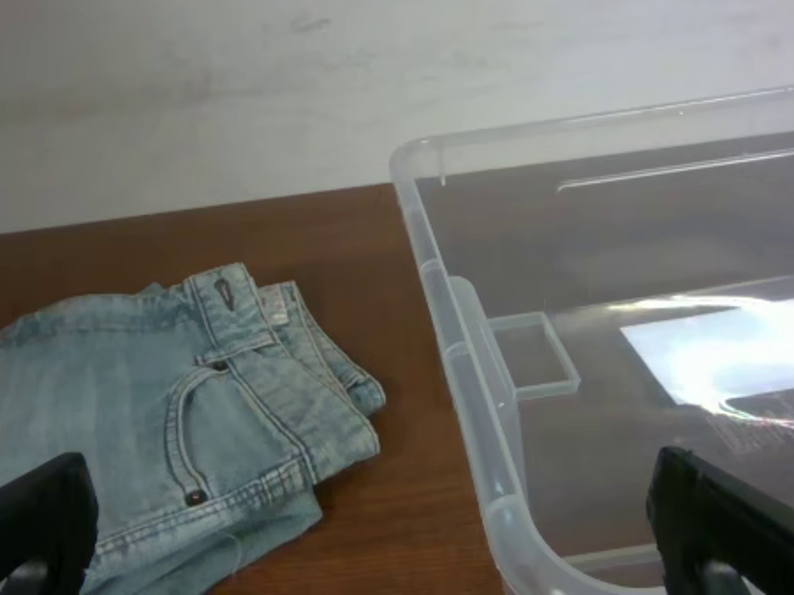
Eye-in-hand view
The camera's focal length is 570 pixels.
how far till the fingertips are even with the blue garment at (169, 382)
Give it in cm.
Roughly 20.8 cm
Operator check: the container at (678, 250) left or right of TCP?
Right
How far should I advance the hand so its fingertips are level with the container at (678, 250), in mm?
Roughly 280 mm
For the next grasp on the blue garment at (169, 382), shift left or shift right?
Left
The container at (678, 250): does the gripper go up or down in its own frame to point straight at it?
Down
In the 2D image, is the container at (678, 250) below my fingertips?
No
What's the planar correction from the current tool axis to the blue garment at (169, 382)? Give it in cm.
Left 12.3 cm, then down 13.3 cm
